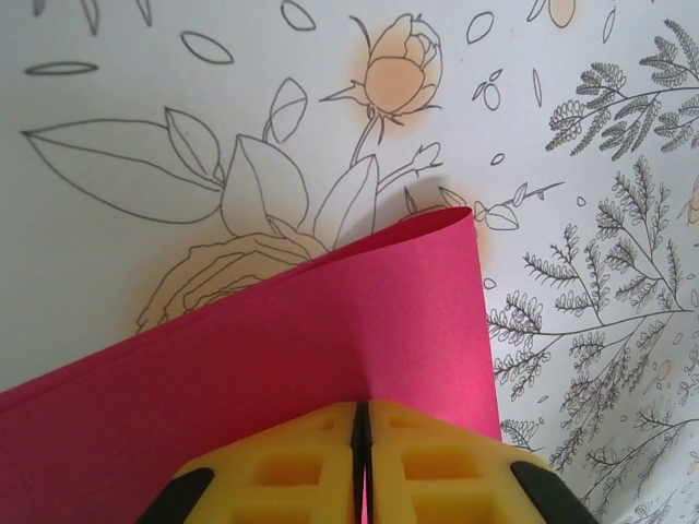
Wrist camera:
the spot at [661, 36] or the spot at [147, 341] nearer to camera
1. the spot at [147, 341]
2. the spot at [661, 36]
Answer: 1
Estimate the distance between the camera and the spot at [355, 50].
1. 7.3 centimeters
2. 14.4 centimeters
Answer: 1
Are the camera and the spot at [680, 131] separated by more than 6 centimeters?
1. No
2. Yes
Answer: 2
How far off is the spot at [402, 429] from the spot at [392, 368]? Give it in centimeters.
Answer: 1.7 centimeters
Q: distance between the spot at [680, 131] and the spot at [147, 341]?
1. 9.0 centimeters
2. 16.0 centimeters
Answer: 2
Tell me the distance from the viewpoint to the spot at [378, 39].
1. 5.3 centimeters
2. 7.5 centimeters
Answer: 2
